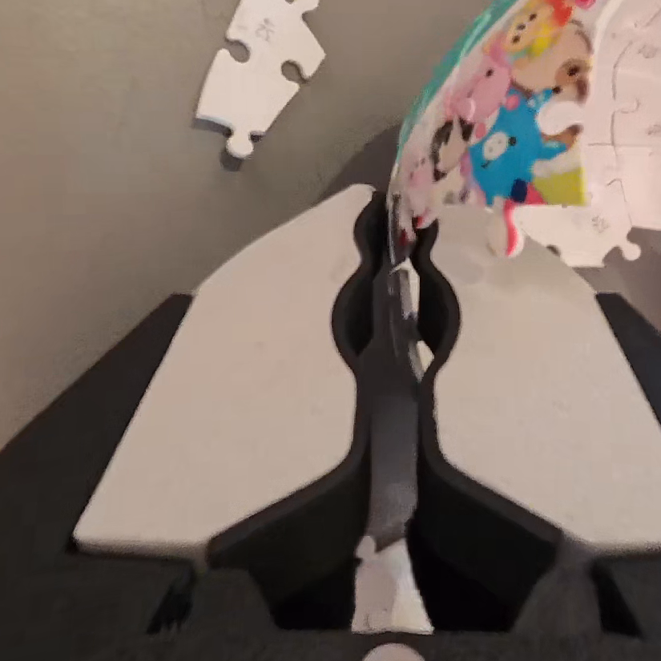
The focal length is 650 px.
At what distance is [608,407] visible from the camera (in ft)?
0.248

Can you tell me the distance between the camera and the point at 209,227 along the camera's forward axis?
0.149 m

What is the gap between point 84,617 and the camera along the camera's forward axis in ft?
0.211

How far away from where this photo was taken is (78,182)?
0.448ft

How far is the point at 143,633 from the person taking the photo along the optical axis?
63 mm

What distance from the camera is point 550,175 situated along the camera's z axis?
0.083 m

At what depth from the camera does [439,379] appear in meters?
0.081

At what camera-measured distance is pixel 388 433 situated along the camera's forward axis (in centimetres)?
17.2
